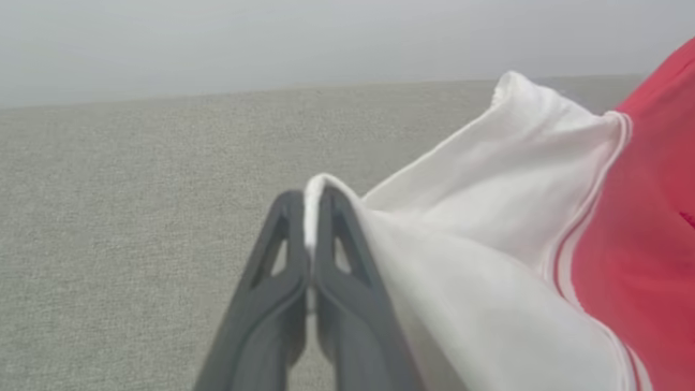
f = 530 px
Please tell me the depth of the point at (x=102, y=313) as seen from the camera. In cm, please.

About 27.3 centimetres

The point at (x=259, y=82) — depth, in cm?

About 64.2 centimetres

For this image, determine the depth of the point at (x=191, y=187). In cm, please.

About 35.5 centimetres

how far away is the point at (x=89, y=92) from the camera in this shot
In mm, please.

About 604 millimetres

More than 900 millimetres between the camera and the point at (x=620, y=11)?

Nope

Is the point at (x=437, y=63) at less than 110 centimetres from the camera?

Yep

